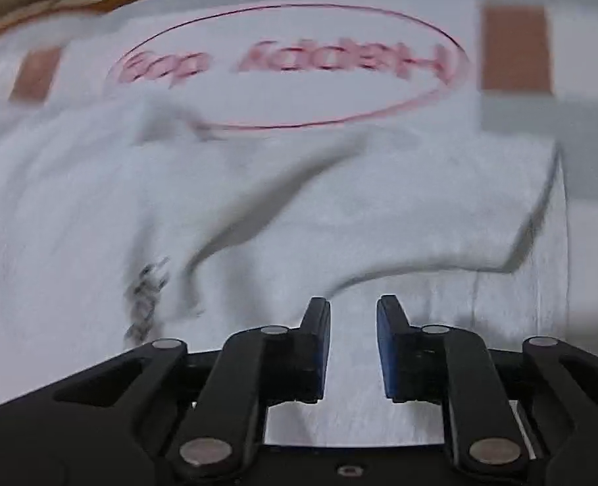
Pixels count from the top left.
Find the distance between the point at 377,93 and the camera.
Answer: 27.8 centimeters
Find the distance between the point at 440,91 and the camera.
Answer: 26.4 centimeters
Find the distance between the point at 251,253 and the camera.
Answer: 27.8 centimeters
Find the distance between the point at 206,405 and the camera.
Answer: 7.2 centimeters
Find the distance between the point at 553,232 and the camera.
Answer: 22.7 centimeters
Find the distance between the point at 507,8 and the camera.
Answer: 25.9 centimeters
